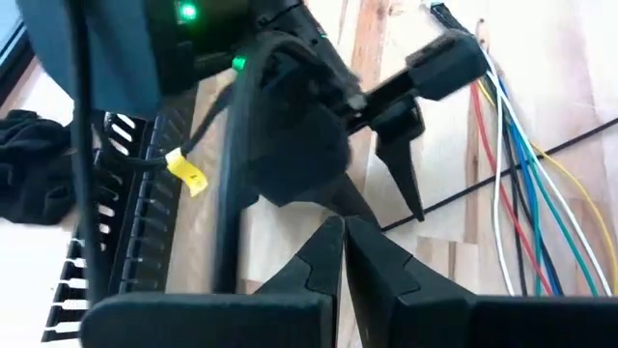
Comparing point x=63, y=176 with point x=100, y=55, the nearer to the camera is point x=100, y=55.
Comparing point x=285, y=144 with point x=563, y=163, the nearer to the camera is point x=285, y=144.
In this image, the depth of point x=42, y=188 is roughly 27.3cm.
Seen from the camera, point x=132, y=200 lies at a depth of 27.7cm.
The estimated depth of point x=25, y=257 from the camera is 27.2cm.
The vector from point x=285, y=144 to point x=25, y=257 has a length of 28.0cm.
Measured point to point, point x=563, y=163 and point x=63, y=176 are 42.7cm apart.
